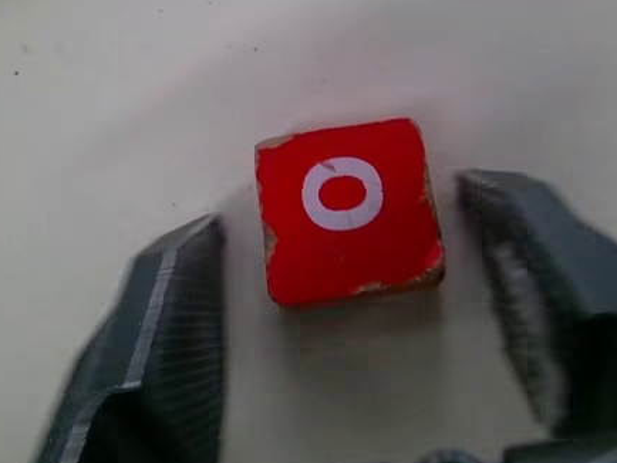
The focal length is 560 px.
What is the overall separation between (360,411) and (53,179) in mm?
74

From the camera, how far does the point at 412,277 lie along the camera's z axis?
94 mm

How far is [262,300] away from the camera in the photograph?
10.6 cm

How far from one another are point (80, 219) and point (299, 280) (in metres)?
0.046

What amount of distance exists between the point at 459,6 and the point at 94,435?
10.2cm

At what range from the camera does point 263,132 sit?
4.39 inches

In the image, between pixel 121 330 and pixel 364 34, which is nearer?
pixel 121 330

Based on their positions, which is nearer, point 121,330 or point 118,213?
point 121,330

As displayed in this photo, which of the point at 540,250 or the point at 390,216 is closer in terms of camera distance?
the point at 540,250

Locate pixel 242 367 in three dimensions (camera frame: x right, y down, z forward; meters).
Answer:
(-0.012, 0.024, 0.103)

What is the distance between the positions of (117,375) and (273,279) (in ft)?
0.115

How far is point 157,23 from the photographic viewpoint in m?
0.116

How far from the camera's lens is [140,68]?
0.115 m

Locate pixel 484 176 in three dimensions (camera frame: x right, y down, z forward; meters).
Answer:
(0.030, -0.010, 0.097)

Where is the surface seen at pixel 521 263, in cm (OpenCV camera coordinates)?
(3.0, 0.4, 8.1)

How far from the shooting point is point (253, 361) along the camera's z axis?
0.103 metres

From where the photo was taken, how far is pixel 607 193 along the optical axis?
10.5cm

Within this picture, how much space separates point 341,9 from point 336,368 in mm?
72

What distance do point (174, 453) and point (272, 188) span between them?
47mm

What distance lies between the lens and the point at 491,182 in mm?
93

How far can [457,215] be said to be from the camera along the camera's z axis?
109 mm
